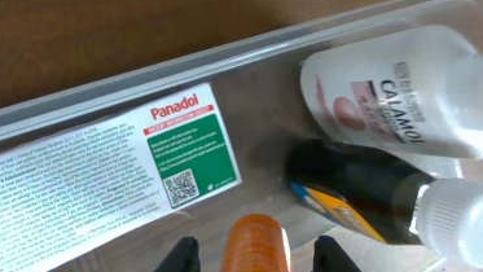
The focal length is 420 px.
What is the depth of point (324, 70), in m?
0.218
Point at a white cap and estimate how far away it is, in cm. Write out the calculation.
Position in the image: (465, 211)
Endpoints: (454, 260), (476, 183)
Apparent size = √((476 − 454)² + (260 − 183)²) = 80 px
Real size ≈ 2.9 cm
Depth = focal length × real size / apparent size = 420 × 2.9 / 80 = 15.2 cm
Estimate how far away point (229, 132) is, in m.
0.231
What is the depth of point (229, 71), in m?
0.231
